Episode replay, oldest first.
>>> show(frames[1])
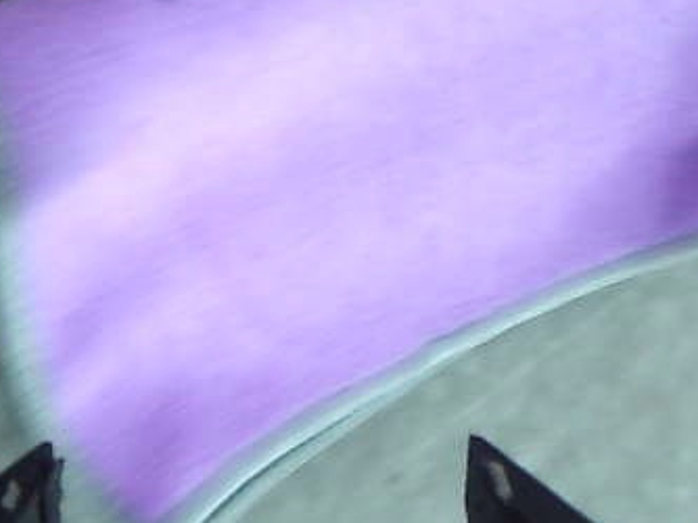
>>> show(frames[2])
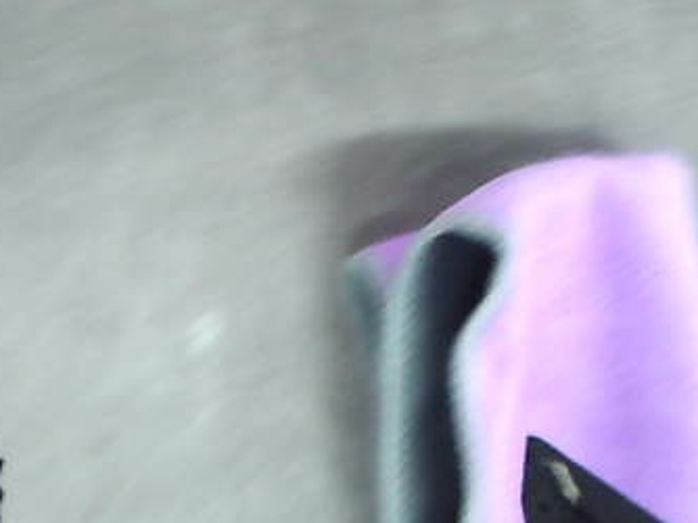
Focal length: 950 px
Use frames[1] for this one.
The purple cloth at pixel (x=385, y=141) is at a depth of 22.2 centimetres.
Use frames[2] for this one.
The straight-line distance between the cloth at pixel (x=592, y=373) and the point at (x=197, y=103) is 14.4 centimetres.
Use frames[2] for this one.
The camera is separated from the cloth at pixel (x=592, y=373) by 29.5 centimetres.
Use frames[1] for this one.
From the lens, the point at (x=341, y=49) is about 20.1 centimetres away.
